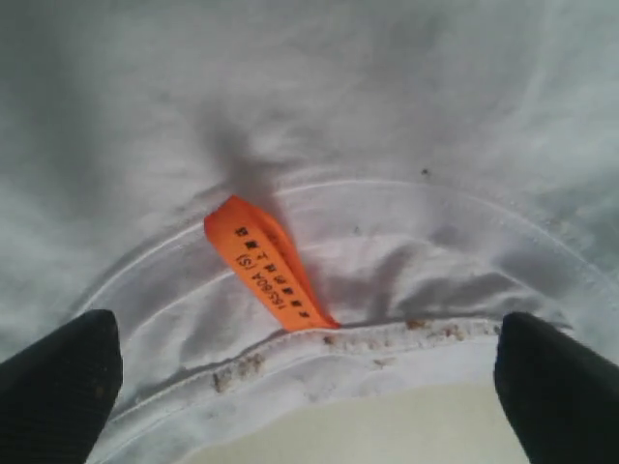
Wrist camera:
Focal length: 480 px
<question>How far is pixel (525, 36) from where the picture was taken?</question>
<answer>Roughly 12.3 centimetres</answer>
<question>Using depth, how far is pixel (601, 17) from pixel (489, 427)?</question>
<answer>Roughly 12.9 centimetres</answer>
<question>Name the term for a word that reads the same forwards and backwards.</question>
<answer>A palindrome</answer>
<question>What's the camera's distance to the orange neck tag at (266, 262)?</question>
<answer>Roughly 12.6 centimetres</answer>
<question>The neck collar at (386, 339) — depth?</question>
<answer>Roughly 14.2 centimetres</answer>
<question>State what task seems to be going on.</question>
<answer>Handling a piece of clothing</answer>
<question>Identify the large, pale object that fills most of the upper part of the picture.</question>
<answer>It is a white or light grey piece of fabric, apparently a garment.</answer>
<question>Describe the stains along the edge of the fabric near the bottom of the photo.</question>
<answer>There are brownish, rust-like spots scattered along the pale edge.</answer>
